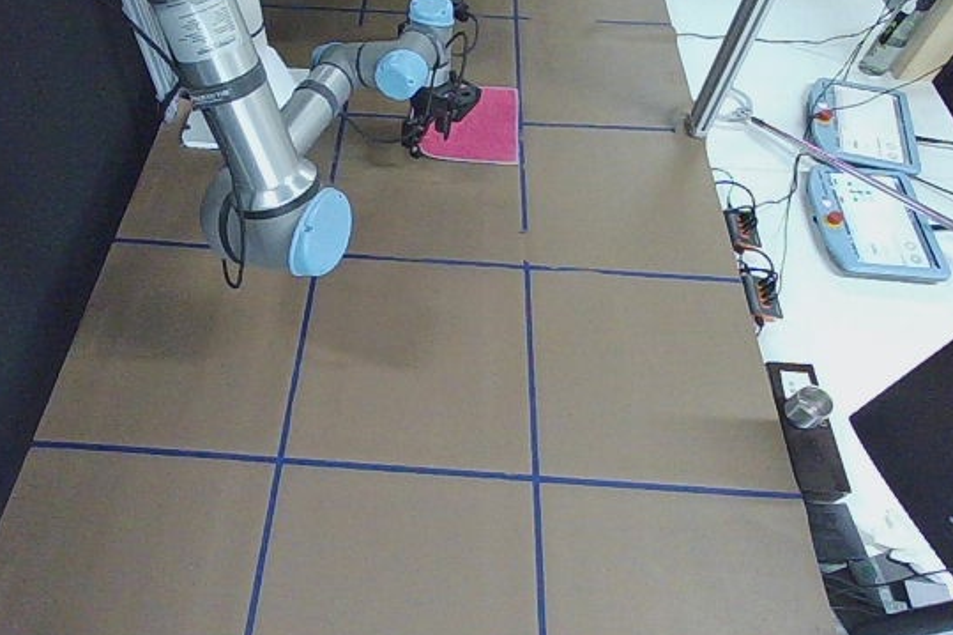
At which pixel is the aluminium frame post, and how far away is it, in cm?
(731, 57), 126.5 cm
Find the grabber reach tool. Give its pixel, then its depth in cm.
(734, 107), 163.1 cm
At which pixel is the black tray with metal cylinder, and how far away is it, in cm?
(815, 451), 106.6 cm
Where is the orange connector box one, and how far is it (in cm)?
(743, 225), 137.2 cm
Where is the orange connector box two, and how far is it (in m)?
(759, 283), 1.293 m
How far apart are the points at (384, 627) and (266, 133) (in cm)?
67.2
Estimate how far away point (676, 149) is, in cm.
141.1
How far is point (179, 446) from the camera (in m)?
1.033
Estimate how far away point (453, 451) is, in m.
1.028
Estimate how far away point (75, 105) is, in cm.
124.9
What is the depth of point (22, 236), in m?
1.126
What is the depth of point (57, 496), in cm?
98.9
